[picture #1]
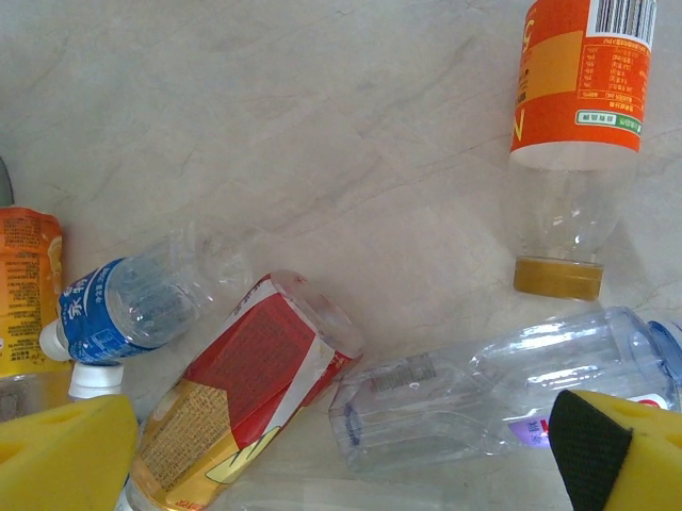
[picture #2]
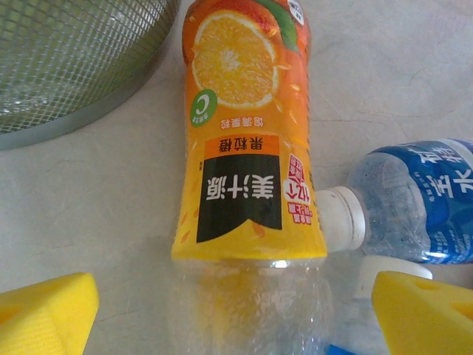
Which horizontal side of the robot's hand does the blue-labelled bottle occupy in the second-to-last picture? Left.
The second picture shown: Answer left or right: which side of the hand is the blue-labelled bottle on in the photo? Right.
